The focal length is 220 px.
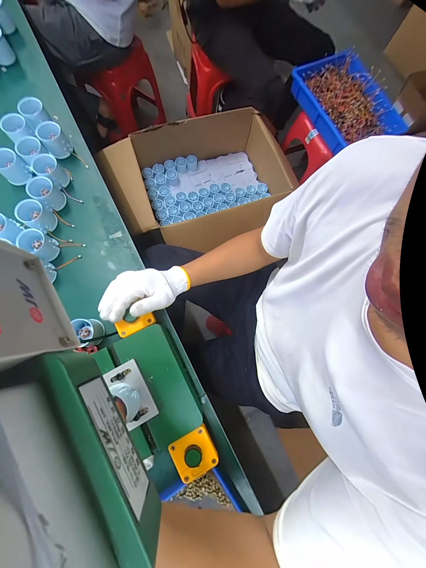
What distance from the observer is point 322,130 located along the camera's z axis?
3.112 ft

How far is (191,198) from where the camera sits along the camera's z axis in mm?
1083

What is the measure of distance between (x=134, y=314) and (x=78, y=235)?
26.5cm

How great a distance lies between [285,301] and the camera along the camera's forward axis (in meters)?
0.44

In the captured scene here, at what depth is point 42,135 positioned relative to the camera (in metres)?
0.51

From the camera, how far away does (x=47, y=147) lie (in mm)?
512

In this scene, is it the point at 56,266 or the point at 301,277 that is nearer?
the point at 301,277

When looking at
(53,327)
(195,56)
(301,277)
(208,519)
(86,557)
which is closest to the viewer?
(86,557)

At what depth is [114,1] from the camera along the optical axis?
0.84m

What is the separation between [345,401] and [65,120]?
91.6cm

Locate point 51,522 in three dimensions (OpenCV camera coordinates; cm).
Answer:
(-6.5, 9.5, 9.0)

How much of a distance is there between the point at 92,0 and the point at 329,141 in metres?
1.04

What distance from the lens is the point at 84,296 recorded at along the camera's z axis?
47.4 centimetres

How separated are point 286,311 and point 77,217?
0.50 m

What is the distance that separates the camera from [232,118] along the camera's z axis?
1006 millimetres

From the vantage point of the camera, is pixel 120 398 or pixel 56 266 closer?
pixel 120 398

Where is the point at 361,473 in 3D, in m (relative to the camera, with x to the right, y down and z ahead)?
(0.154, 0.196, 0.233)

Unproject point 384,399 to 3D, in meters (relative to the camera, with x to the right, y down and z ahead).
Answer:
(0.177, 0.119, 0.232)

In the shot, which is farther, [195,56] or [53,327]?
[195,56]

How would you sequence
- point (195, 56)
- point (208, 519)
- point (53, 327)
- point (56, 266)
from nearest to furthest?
point (53, 327)
point (208, 519)
point (56, 266)
point (195, 56)

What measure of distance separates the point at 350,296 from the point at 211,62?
4.321 feet

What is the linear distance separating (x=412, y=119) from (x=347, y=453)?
2.22 meters

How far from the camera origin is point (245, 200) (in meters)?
1.10
